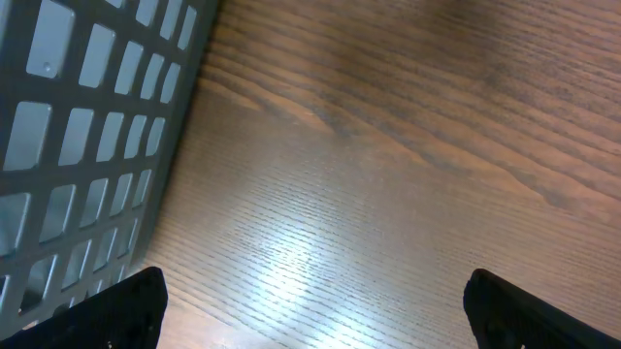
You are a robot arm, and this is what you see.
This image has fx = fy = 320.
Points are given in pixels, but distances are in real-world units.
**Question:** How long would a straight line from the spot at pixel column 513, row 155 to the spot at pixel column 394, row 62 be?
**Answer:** 0.112 metres

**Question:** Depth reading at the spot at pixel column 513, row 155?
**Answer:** 0.231 metres

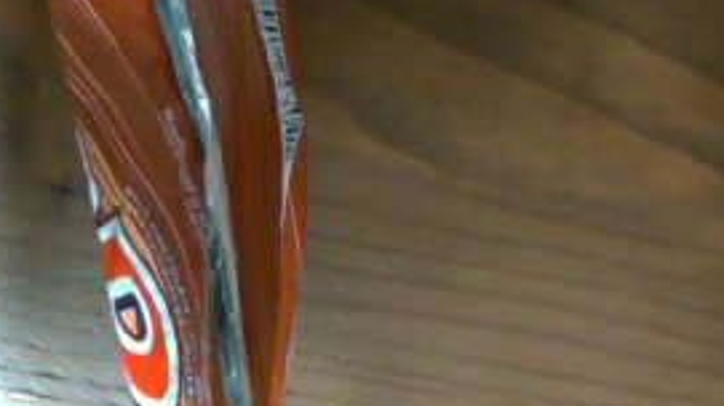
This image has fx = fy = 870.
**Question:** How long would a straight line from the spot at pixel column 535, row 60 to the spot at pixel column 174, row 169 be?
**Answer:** 0.082 metres

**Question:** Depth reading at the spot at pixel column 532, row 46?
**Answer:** 0.160 metres

